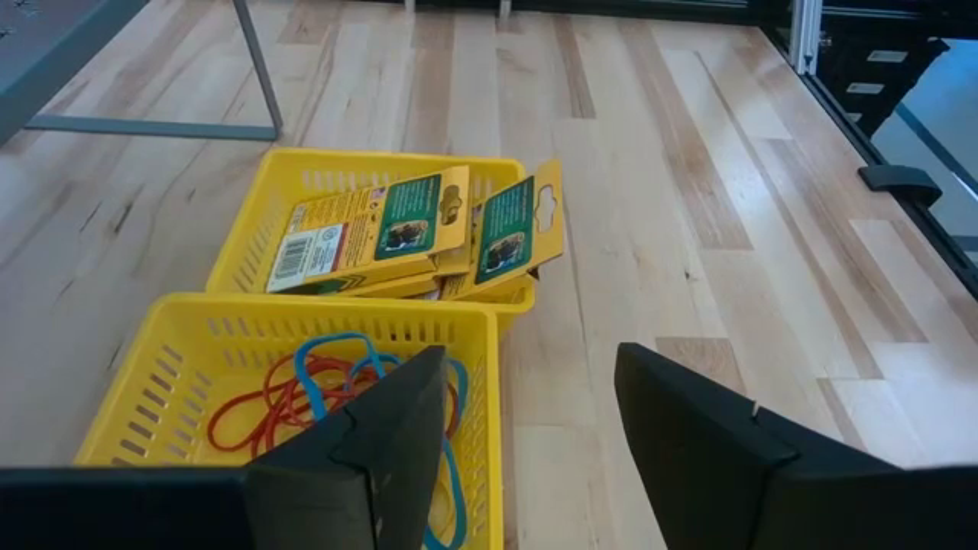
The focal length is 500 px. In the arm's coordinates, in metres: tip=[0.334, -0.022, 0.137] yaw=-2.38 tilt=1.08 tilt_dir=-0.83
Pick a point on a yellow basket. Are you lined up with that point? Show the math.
Yellow basket: pixel (211, 338)
Spot straight below the gripper: (509, 500)
Gap right in the picture ~ -0.140 m
Gap up in the picture ~ 0.077 m
Picture right, in the arm's axes = (cos(yaw), sin(yaw)) = (cos(-2.38), sin(-2.38)) = (-0.724, -0.690)
Picture up, in the arm's axes = (-sin(yaw), cos(yaw)) = (0.690, -0.724)
Move = gap right * picture right + gap up * picture up = -0.140 * (-0.724, -0.690) + 0.077 * (0.690, -0.724) = (0.154, 0.041) m
Target = tip + move = (0.334, -0.022) + (0.154, 0.041) = (0.488, 0.019) m
Length of the move = sqrt(0.154**2 + 0.041**2) = 0.159 m
Lined up (within 0.02 m)? 0.159 >= 0.02, so no
